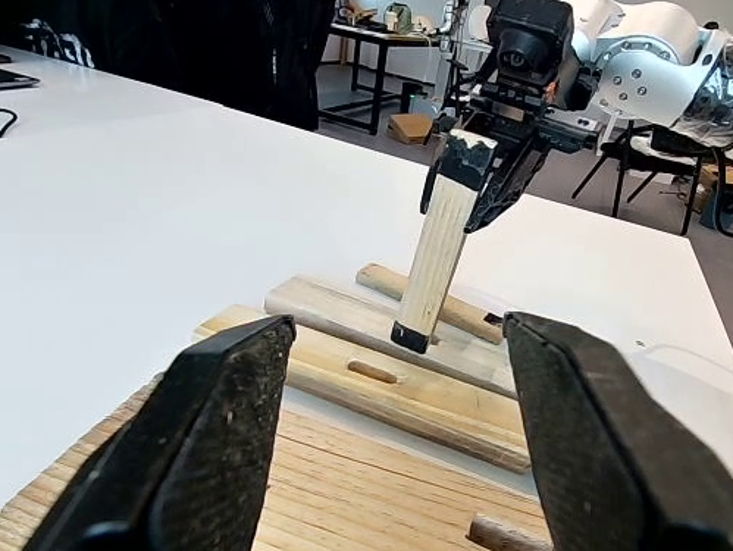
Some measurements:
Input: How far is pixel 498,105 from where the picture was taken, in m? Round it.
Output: about 0.27m
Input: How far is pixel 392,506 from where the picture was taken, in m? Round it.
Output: about 0.19m
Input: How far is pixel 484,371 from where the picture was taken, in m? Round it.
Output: about 0.29m
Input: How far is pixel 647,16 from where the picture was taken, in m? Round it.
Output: about 0.28m
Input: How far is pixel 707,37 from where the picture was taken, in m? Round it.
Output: about 0.27m
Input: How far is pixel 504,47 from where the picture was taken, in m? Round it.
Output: about 0.24m
